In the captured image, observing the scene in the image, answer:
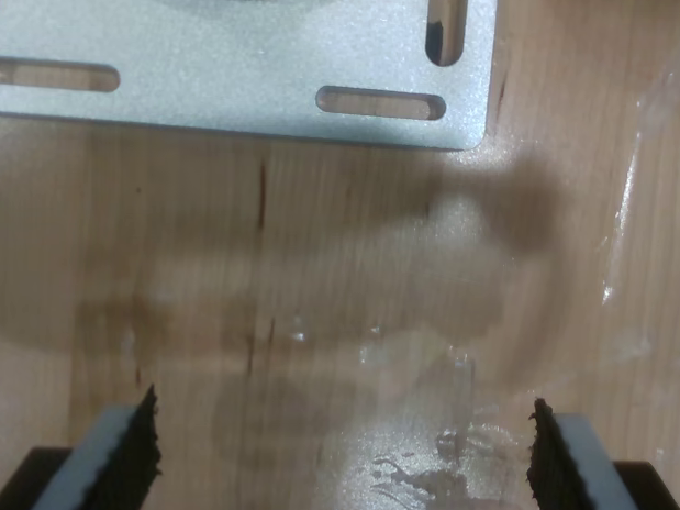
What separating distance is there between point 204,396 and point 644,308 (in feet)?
0.374

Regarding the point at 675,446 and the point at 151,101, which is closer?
the point at 151,101

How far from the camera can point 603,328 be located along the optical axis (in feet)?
0.568

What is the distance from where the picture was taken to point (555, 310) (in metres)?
0.171

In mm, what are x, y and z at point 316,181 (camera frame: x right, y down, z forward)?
(-6, -18, 161)

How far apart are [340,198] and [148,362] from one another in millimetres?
61

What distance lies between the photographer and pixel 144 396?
16.3cm

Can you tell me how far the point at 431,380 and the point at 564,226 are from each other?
5.1 centimetres

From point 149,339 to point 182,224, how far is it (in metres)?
0.029

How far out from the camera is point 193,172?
0.158 m

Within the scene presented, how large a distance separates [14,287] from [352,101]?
9.0 centimetres

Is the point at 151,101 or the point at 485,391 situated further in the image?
the point at 485,391

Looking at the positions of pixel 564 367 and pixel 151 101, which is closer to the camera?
pixel 151 101

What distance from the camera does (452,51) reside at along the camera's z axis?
0.158 m

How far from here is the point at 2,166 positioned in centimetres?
15.4

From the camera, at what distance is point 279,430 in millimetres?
168

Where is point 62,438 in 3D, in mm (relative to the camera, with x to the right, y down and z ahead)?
(-67, 44, 163)

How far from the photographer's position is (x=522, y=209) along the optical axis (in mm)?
167

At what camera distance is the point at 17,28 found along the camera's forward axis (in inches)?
5.75

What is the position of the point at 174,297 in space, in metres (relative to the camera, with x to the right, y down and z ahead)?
(-0.040, 0.010, 0.161)

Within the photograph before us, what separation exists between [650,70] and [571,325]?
0.218 feet
